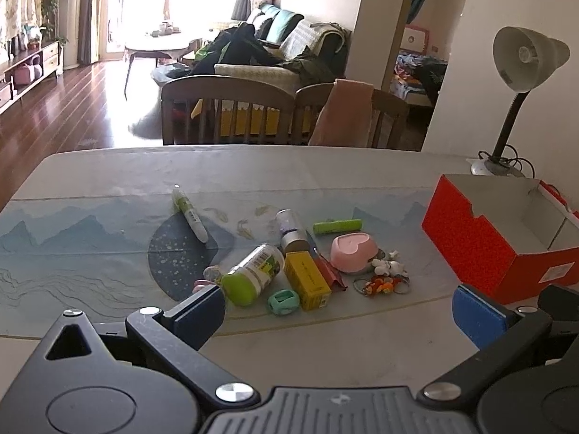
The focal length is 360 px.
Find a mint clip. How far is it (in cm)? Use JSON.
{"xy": [284, 302], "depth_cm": 38.3}
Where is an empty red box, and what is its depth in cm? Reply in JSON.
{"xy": [509, 248], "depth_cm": 40.9}
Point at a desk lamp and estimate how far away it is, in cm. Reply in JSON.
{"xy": [523, 78], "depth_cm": 62.3}
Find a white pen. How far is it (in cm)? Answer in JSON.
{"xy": [190, 213], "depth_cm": 48.2}
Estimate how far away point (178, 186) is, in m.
0.529
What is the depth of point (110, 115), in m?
2.401
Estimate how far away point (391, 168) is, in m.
0.773
